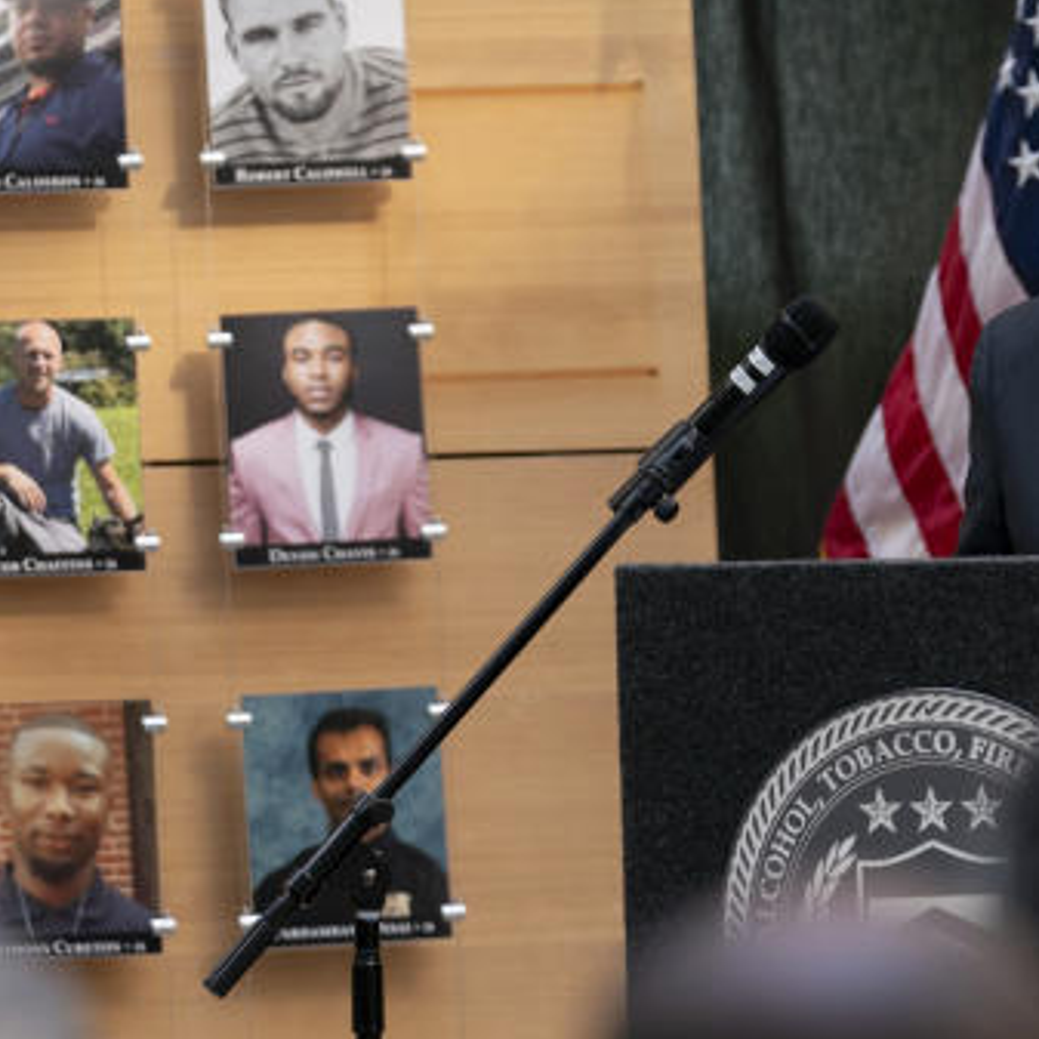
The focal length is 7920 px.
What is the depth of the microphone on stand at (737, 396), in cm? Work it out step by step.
Edges: (822, 305), (624, 520)
True size ≈ 29.7 cm
Size in pixels = √((822 - 624)² + (520 - 305)²) = 292 px
Depth = focal length × true size / size in pixels = 7920 × 29.7 / 292 = 805.6 cm
